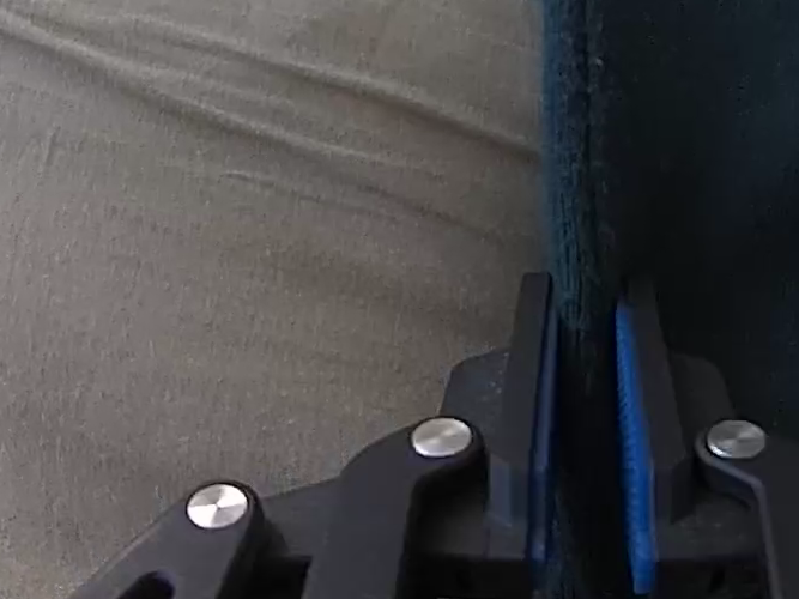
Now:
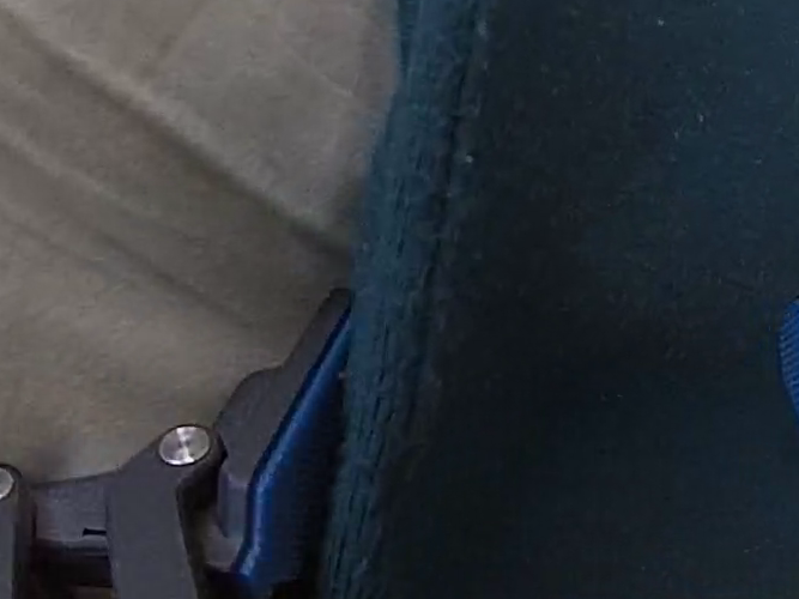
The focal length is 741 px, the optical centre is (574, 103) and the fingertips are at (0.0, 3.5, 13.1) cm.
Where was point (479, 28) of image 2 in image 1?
out of view
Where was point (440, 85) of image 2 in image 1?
[564, 16]
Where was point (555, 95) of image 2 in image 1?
[681, 4]
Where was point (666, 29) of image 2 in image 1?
out of view
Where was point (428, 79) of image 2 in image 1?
[554, 14]
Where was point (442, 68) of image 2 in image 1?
[563, 4]
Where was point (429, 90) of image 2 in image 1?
[557, 21]
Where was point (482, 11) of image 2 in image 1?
out of view
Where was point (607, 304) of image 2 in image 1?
out of view
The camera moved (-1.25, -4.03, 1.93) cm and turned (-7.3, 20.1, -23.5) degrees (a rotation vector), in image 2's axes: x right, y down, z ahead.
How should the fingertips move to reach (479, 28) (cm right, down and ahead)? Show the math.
In image 1: out of view, so can't triangulate
Estimated depth ≈ 12.7 cm
Right of the camera = (x - centre x) * depth / focal length = (479 - 574) * 12.7 / 741 = -1.6 cm
Down from the camera = (y - centre y) * depth / focal length = (28 - 103) * 12.7 / 741 = -1.3 cm
From the fingertips = (right, down, depth) - fingertips = (-1.6, -1.3, 12.7) - (0.0, 3.5, 13.1) = (-1.6, -4.8, -0.4) cm
Between the fingers? no
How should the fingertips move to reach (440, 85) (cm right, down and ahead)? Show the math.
In image 1: (564, 16)
Lens distortion: small
Without the rotation = (564, 16) rotated by (7.3, -20.1, 23.5) degrees = (356, -141)
Shift in y = -141 - 85 = -226 px
Pixels from centre = -141 - 103 = -244 px
Depth = (focal length * move down - pixels from centre * move ahead) / shift = (741 * (-4.03) - (-244) * 1.93) / (-226) = (-2986.23 - (-470.92)) / (-226) = -2515.31 / (-226) = 11.1 cm
Right of the camera = (x - centre x) * depth / focal length = (440 - 574) * 11.1 / 741 = -2.0 cm
Down from the camera = (y - centre y) * depth / focal length = (85 - 103) * 11.1 / 741 = -0.3 cm
From the fingertips = (right, down, depth) - fingertips = (-2.0, -0.3, 11.1) - (0.0, 3.5, 13.1) = (-2.0, -3.8, -2.0) cm
Between the fingers? no
